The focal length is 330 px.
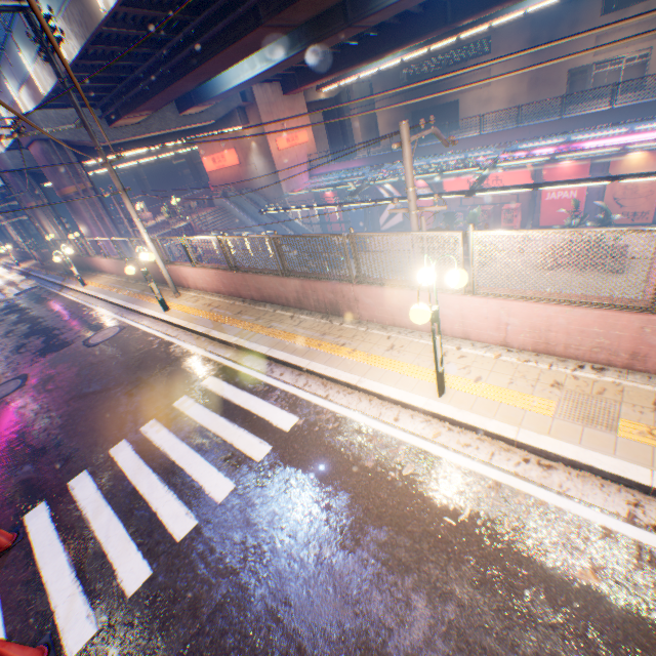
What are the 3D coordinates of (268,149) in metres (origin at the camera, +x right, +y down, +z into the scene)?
(-5.81, -17.34, 31.80)

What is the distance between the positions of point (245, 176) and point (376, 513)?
38035 millimetres

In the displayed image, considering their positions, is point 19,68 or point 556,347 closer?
point 556,347

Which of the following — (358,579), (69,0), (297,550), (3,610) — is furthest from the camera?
(69,0)

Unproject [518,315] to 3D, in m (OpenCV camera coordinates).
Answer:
(3.26, -0.22, 5.62)

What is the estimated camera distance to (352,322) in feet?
27.1

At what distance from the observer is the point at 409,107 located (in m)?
45.2

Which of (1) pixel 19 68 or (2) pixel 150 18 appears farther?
(1) pixel 19 68

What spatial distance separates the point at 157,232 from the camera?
1174 inches

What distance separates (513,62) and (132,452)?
49784 mm

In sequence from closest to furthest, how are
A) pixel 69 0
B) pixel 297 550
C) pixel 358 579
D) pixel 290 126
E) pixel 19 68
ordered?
1. pixel 358 579
2. pixel 297 550
3. pixel 69 0
4. pixel 19 68
5. pixel 290 126

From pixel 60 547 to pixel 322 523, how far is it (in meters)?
4.21

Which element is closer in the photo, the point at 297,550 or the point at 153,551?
the point at 297,550

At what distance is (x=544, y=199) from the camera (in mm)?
23688

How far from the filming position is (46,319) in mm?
16094

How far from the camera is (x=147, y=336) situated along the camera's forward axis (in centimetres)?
1126

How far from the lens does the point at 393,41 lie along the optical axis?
23734 millimetres

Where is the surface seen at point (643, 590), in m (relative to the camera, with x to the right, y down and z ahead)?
(3.03, 2.53, 3.15)

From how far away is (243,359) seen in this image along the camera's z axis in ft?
27.8

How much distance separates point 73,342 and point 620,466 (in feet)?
51.7

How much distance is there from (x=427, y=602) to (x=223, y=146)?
1591 inches

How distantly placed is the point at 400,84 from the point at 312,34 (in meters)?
35.1

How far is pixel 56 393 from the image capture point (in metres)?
9.42
